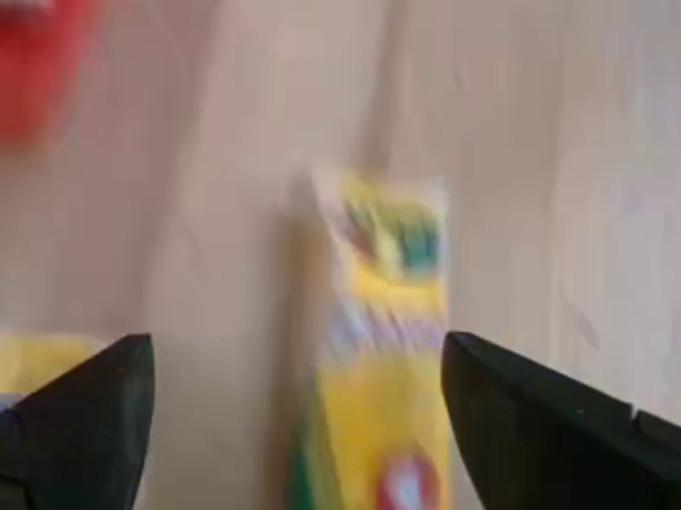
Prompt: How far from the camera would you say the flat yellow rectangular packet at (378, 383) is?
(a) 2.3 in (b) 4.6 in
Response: b

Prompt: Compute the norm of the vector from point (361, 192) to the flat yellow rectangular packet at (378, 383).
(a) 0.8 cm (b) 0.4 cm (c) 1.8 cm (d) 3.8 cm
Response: d

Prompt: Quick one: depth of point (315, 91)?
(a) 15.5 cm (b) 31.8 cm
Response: a

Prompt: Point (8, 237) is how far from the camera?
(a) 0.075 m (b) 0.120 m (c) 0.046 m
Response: b

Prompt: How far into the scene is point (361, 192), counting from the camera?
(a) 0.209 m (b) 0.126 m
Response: b

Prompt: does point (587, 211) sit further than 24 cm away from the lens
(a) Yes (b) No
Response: b

